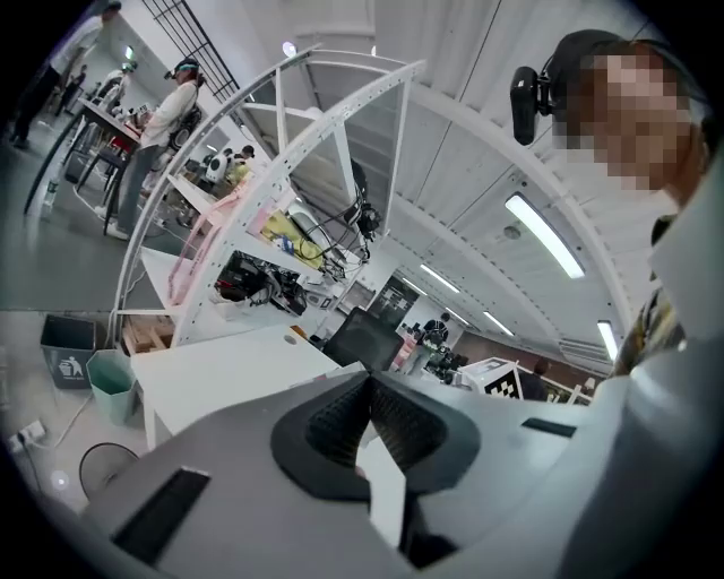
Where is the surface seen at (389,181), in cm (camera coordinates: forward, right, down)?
(110.5, 18.0, -76.1)

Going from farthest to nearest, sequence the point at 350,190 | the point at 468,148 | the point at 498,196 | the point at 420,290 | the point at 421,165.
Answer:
1. the point at 420,290
2. the point at 421,165
3. the point at 498,196
4. the point at 468,148
5. the point at 350,190

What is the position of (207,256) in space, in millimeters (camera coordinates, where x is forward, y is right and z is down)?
(320, -374, -75)

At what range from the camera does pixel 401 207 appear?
291.9cm

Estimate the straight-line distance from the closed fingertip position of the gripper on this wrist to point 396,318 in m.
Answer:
4.249

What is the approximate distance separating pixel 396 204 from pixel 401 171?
2.253ft

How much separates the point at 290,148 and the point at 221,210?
246 mm

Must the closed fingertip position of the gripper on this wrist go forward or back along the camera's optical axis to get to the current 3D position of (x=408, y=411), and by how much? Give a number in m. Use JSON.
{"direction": "back", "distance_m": 0.043}

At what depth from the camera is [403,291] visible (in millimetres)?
4356

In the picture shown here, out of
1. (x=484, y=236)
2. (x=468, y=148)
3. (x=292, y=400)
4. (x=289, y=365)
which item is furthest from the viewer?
(x=484, y=236)

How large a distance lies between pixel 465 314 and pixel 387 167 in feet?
14.983

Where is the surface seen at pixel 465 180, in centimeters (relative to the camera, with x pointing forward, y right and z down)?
(169.3, 121.9, -129.8)

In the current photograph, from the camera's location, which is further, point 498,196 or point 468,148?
point 498,196

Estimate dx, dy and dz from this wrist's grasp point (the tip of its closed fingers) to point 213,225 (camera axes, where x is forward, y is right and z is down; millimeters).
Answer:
(220, -385, -208)

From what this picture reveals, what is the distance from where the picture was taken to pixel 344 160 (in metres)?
0.517

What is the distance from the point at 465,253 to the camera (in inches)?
110.16

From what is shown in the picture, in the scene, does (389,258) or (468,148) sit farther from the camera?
(389,258)

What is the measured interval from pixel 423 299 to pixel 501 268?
2.054m

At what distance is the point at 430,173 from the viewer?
197.0 cm

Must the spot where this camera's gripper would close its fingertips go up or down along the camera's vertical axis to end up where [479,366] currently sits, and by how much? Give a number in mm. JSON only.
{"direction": "down", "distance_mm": 62}

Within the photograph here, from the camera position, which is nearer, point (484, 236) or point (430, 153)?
point (430, 153)

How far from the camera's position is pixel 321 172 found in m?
0.727

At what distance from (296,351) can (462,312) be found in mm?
4817

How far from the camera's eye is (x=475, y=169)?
146.4 centimetres

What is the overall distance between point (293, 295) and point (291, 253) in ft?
2.415

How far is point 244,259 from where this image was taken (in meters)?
0.955

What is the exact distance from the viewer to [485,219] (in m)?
2.015
